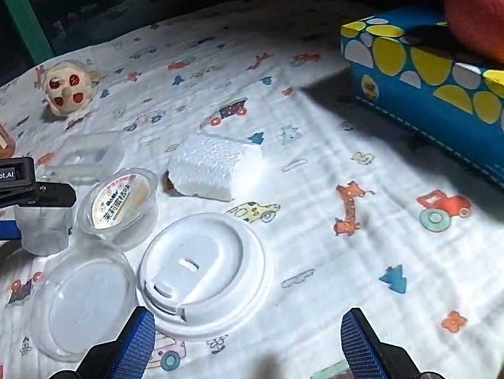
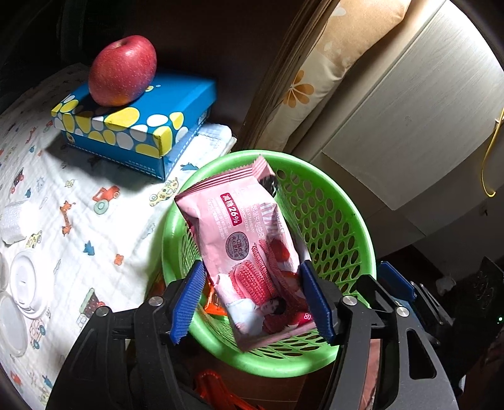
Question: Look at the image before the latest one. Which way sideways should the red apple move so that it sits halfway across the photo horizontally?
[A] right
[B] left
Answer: [B] left

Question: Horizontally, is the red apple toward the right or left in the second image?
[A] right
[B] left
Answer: [B] left

